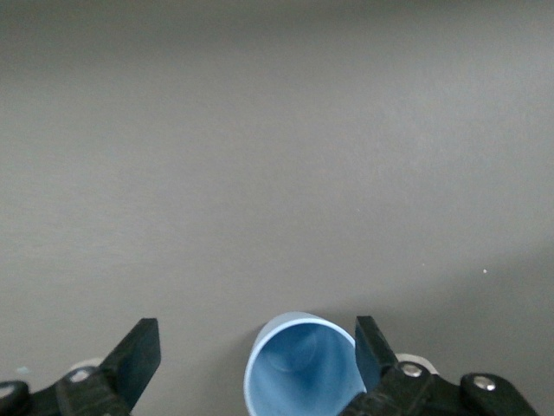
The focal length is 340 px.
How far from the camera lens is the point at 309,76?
0.36 m

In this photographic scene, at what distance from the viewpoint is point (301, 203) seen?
0.34 m

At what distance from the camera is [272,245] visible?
0.33 m

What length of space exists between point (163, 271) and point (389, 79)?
0.31 m

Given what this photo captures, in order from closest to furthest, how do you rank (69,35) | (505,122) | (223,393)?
1. (223,393)
2. (69,35)
3. (505,122)

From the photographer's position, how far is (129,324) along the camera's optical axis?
30.5 centimetres

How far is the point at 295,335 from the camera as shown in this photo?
0.32m

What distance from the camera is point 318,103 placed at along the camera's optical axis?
13.92 inches

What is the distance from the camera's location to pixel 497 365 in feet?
1.07

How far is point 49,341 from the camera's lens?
0.30m

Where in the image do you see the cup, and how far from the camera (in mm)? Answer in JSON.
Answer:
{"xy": [299, 375], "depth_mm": 302}

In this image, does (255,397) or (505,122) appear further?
(505,122)

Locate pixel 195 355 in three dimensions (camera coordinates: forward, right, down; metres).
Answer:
(0.306, -0.077, 0.132)

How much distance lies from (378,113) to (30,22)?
1.218ft

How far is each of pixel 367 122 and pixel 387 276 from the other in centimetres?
16.0

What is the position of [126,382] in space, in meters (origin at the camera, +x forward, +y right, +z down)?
(0.119, -0.055, 0.061)

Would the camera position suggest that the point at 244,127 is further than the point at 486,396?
Yes

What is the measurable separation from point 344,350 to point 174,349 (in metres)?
0.15
